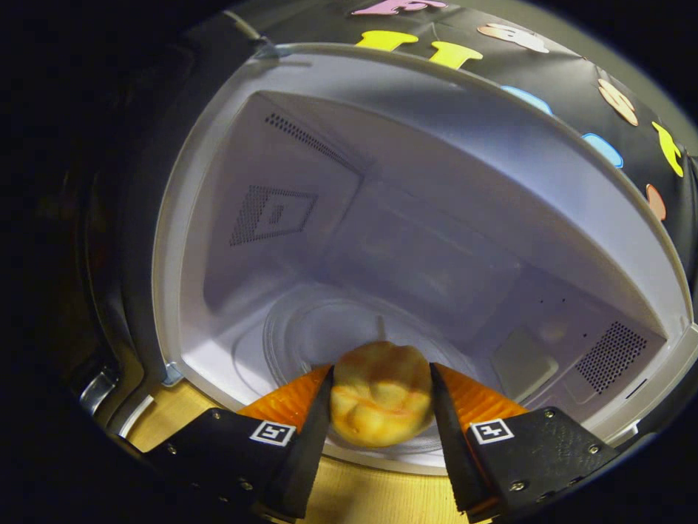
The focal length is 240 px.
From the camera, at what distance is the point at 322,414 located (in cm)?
8.8

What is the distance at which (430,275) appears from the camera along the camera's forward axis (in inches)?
11.12

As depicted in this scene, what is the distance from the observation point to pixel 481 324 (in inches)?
10.68

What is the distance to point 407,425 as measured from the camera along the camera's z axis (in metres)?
0.09

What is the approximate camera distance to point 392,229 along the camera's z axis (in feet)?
0.91

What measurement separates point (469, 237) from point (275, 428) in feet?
0.89

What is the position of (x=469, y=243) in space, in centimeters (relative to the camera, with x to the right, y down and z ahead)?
(13.8, -2.6, 25.6)

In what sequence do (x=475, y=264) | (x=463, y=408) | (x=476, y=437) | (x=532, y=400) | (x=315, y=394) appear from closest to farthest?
(x=476, y=437) → (x=463, y=408) → (x=315, y=394) → (x=532, y=400) → (x=475, y=264)

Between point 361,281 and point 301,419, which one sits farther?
point 361,281

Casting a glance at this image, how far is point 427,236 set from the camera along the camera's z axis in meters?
0.27

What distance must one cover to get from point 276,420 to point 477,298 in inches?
10.89

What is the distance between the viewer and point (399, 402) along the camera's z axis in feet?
0.31

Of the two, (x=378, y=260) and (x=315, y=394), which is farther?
(x=378, y=260)

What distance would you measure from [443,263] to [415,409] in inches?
8.43

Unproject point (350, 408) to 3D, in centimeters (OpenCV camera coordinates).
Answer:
(-0.2, 8.1, 9.7)

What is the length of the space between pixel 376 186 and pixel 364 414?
0.827ft

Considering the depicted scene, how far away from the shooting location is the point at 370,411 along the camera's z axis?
0.09 metres

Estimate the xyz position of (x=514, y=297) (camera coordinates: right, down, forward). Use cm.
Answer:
(19.0, 4.7, 23.2)

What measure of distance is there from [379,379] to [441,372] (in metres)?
0.04

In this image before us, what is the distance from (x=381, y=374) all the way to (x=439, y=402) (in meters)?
0.04

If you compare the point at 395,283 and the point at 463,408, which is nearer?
the point at 463,408

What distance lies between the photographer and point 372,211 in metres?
0.28

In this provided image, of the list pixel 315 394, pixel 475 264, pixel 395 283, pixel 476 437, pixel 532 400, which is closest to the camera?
pixel 476 437
